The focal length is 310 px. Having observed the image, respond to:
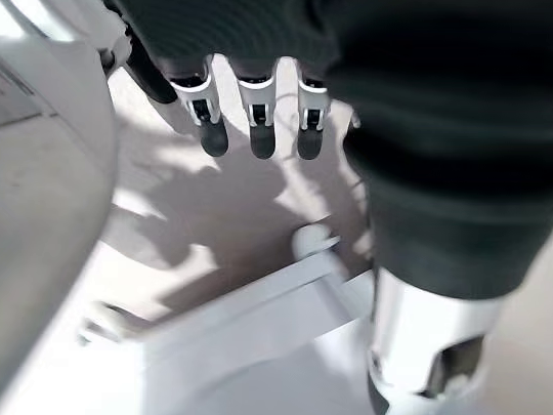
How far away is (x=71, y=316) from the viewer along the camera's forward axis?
2.513 ft

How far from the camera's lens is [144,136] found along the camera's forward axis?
0.673 m

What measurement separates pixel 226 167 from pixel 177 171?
10.7 centimetres

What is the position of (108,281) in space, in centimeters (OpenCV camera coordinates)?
(-41.2, 18.1, 76.0)

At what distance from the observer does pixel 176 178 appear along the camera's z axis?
715 mm

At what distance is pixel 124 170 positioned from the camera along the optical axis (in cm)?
68.6

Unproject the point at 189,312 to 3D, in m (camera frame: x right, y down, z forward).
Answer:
(-0.239, 0.286, 0.840)

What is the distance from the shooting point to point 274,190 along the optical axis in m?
0.775

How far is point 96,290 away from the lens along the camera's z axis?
2.499ft

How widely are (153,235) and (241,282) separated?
0.256m

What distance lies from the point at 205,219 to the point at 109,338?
14.58 inches

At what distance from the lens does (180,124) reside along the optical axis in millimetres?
683

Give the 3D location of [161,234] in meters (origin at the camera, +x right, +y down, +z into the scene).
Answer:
(-0.275, 0.064, 0.749)

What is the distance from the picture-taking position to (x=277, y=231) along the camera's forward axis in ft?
2.665

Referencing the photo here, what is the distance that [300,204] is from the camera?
2.629 ft

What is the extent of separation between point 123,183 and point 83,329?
403mm

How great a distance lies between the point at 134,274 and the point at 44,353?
321mm

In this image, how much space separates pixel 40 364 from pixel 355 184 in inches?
36.95
